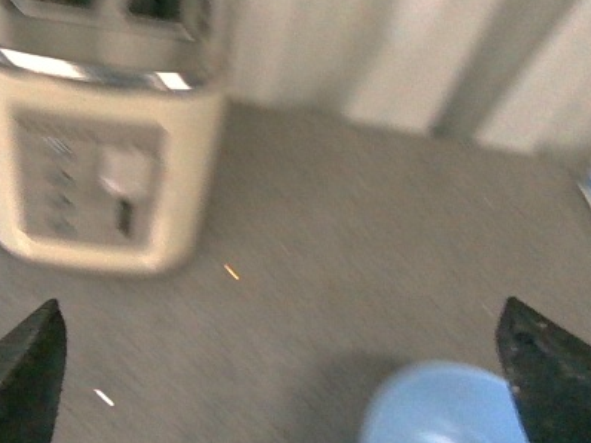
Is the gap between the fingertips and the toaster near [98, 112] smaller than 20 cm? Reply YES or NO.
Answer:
NO
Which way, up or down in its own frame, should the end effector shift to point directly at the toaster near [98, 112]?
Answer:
down
